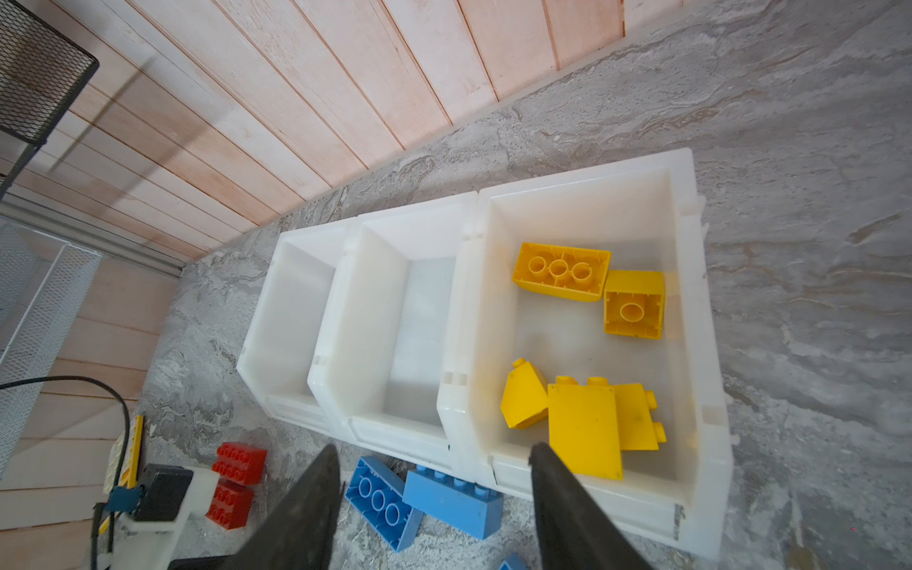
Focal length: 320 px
Prompt: When the blue brick at (375, 488) is spotted after the small yellow lego at (524, 404) during a straight side-to-side glance across the photo, toward which side, left or right, is the glance moving?
Response: left

Prompt: Moving the blue brick at (375, 488) only sideways to close the gap with the small yellow lego at (524, 404), does it go right or left?
Response: right

